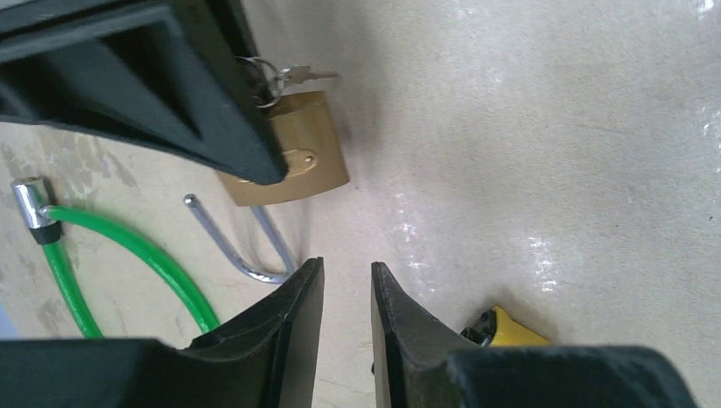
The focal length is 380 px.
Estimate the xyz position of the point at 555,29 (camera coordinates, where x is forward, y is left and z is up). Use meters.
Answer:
(0.146, -0.076, 0.068)

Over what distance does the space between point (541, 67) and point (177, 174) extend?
0.750 feet

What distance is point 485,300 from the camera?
193 millimetres

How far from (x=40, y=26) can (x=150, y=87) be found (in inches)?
1.06

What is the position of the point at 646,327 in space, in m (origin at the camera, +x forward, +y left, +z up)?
(0.164, -0.128, -0.056)

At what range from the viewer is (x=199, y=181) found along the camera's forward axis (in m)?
0.251

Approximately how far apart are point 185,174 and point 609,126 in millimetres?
243

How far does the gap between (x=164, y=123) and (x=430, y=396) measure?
0.416 ft

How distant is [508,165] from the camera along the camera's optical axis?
16.8 cm

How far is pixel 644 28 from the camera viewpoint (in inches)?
5.29

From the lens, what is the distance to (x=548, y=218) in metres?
0.168

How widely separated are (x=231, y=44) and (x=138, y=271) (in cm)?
25.0

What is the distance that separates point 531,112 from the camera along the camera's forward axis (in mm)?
158

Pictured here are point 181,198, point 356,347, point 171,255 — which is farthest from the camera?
point 171,255

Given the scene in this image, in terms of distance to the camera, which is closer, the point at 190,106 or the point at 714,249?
the point at 190,106

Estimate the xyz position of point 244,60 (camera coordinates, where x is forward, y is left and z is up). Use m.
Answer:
(0.141, 0.043, 0.053)

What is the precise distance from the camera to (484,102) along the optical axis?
16.4 cm

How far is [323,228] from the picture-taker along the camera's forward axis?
8.70 inches

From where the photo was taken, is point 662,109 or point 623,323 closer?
point 662,109

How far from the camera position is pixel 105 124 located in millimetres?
128

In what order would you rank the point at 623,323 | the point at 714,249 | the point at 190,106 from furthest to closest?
the point at 623,323 > the point at 714,249 > the point at 190,106

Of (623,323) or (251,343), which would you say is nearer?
(251,343)

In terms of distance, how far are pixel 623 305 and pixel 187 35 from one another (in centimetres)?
19.8
